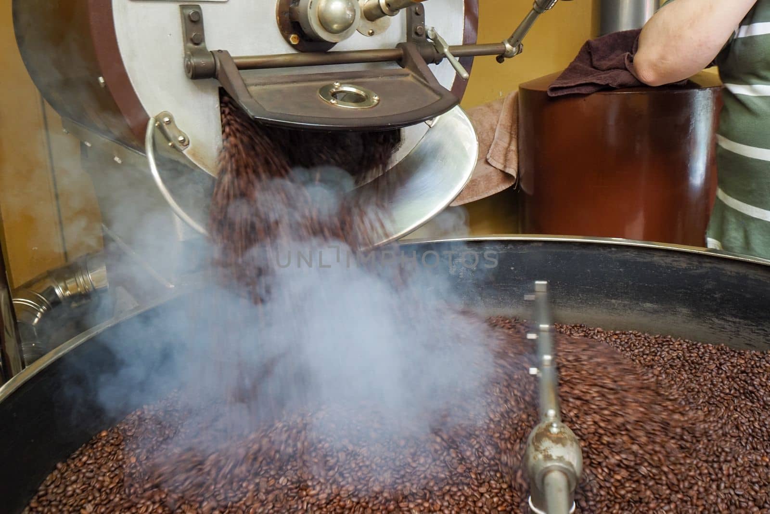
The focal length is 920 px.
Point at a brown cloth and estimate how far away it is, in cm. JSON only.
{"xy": [600, 65], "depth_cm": 153.1}
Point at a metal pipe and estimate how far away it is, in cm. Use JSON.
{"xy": [357, 57], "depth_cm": 100.3}
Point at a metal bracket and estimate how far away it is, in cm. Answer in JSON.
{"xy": [196, 43], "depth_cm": 93.6}
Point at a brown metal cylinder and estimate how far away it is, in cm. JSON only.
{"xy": [619, 162], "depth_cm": 154.7}
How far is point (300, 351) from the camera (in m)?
1.15
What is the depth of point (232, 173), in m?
0.99
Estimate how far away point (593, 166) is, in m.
1.57
